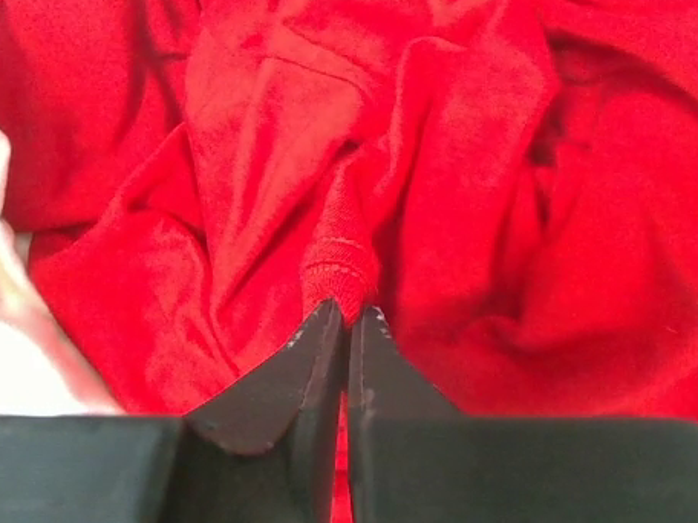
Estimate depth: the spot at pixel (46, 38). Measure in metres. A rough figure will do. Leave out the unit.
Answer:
0.21
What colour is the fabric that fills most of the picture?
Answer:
Bright red
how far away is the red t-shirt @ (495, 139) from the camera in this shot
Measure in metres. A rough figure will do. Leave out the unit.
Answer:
0.16
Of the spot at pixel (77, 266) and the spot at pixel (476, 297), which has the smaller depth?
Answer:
spot at pixel (476, 297)
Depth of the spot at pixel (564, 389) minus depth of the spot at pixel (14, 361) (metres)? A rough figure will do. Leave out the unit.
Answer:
-0.05
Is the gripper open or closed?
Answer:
Closed, pinching the fabric
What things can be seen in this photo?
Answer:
A crumpled piece of cloth, the dark jaws of a gripper, and a blurry pale shape at the left edge.
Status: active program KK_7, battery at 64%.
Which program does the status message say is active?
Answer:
KK_7
